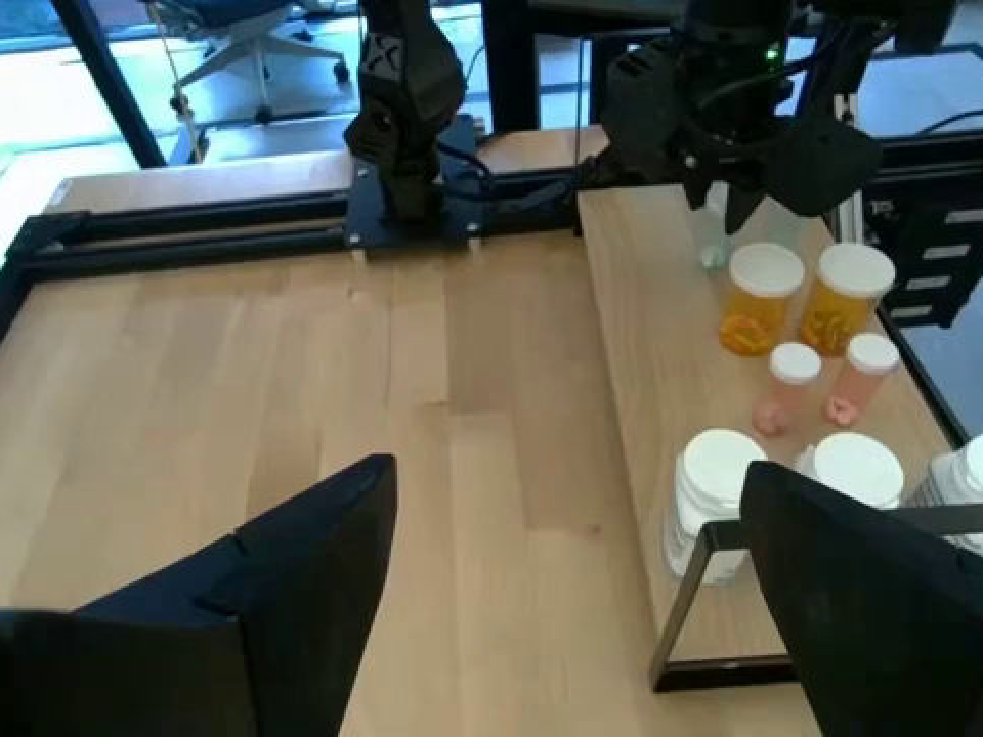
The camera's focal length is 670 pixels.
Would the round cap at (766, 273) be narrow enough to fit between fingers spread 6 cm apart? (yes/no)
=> Yes.
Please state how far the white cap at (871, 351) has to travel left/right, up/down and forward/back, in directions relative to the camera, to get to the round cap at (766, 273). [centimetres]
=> Left: 4.4 cm; up: 5.0 cm; forward: 4.1 cm.
